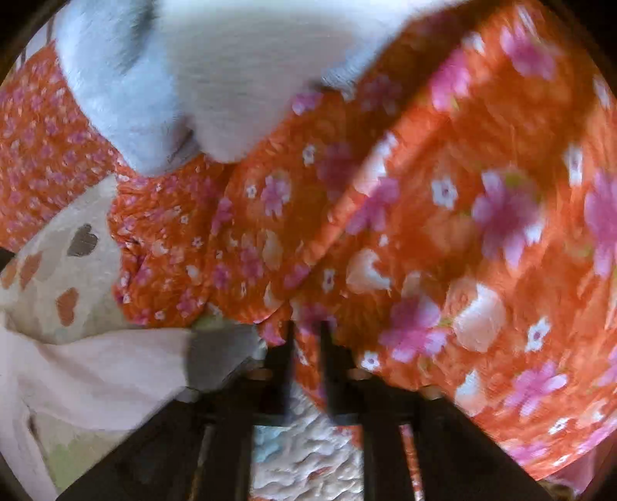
Camera-to-pixel (261,457) range (centimetres)? A rough figure will do. Answer in JSON.
Answer: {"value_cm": 15}
Pixel (301,140) is how far from pixel (126,345) (centimetres)? A rough figure will do. Answer in JSON.
Answer: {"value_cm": 27}
How much distance lies between pixel (346,375) and pixel (261,457), point to point (centimetres)? A rough figure will do. Answer in JSON.
Answer: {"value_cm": 14}
Tell me the distance from the viewpoint to pixel (301,140). Give it in centimetres. A rough figure will do. Answer in JSON.
Answer: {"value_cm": 12}
